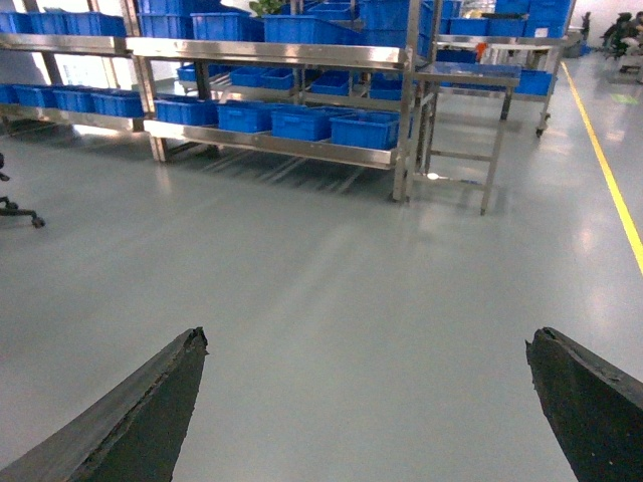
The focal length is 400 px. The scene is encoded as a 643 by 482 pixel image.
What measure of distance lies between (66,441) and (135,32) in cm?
331.0

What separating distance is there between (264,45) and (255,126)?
0.525 metres

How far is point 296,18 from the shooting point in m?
2.222

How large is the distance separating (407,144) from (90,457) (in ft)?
8.173

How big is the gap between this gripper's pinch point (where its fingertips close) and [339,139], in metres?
2.425

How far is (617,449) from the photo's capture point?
75mm

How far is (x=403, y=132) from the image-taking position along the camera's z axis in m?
2.359

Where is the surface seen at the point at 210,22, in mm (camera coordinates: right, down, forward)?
(-705, -1353, 2384)

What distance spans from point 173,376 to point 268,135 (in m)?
2.688

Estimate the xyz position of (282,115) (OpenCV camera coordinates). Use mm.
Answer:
(-292, -844, 2537)

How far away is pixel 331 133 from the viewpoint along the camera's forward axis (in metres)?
2.678

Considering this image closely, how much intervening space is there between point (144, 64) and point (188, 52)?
0.514 meters

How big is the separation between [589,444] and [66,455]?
9.5cm

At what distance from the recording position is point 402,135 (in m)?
2.369

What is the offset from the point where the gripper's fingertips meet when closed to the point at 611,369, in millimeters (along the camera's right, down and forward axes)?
(50, 2, -17)

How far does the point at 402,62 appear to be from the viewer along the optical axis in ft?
6.972

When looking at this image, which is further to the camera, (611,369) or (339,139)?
(339,139)

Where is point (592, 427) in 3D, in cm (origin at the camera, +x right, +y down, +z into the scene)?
(5.2, 3.5, 8.0)

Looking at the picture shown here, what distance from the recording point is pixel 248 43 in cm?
232.0

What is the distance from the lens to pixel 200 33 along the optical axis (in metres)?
2.440

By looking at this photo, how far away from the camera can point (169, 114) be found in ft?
9.338
